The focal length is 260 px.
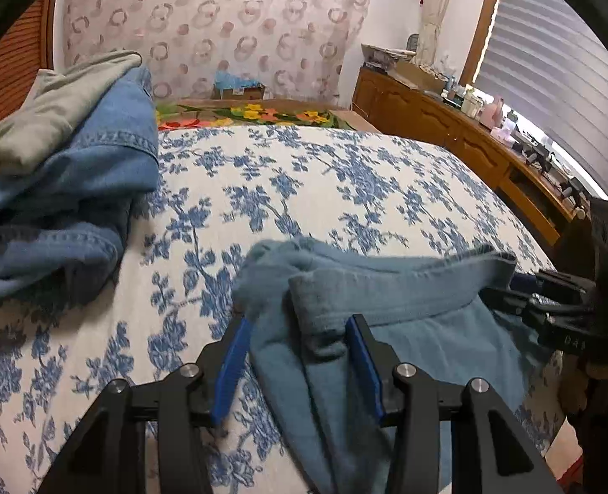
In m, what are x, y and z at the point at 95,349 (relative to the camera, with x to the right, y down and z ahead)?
(-0.118, 0.057, 0.100)

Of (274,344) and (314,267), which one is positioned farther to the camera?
(314,267)

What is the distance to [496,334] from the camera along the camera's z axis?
138 mm

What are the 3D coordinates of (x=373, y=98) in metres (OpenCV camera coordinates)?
(0.571, -1.211, 1.796)

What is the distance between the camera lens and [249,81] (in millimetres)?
1599

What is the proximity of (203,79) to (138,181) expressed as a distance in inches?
76.45

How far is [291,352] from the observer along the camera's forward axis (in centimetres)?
12.0

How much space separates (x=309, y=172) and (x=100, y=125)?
0.20 meters

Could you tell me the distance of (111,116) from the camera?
0.375 feet

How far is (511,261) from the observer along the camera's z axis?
0.534ft

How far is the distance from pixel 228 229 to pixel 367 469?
176 mm

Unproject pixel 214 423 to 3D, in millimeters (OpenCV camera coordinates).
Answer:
(-26, 51, 59)

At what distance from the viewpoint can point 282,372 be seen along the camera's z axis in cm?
11.4

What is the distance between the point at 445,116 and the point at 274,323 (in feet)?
5.33

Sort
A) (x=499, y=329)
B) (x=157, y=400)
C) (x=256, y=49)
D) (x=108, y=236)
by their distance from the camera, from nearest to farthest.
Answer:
(x=157, y=400) < (x=108, y=236) < (x=499, y=329) < (x=256, y=49)

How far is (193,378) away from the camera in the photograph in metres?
0.07

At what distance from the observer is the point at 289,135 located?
12.35 inches

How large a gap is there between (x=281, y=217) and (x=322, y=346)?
11.6cm

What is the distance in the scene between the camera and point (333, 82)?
1818 mm

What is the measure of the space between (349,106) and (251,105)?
4.230 feet

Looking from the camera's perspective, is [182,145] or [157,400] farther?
[182,145]

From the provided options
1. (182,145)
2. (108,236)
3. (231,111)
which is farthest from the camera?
(231,111)
